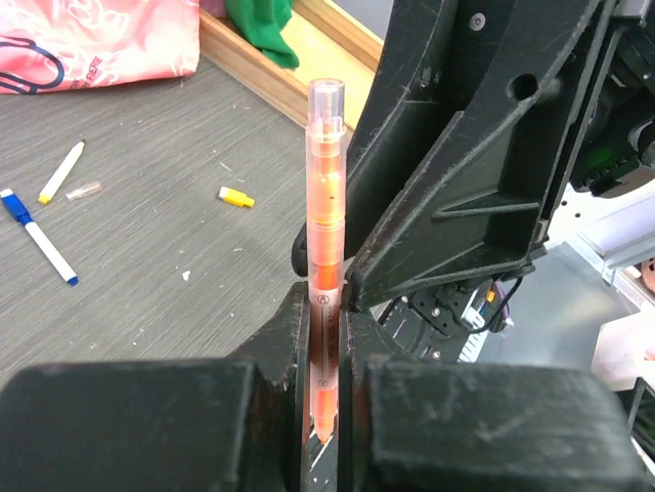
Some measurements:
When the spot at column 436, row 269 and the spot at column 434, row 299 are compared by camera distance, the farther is the spot at column 434, row 299.
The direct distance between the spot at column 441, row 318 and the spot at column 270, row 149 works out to thirty-two centimetres.
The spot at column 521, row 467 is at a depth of three centimetres.
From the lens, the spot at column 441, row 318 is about fifty-two centimetres away.
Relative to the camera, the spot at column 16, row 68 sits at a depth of forty-one centimetres.
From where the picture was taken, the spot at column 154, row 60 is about forty-seven centimetres away.
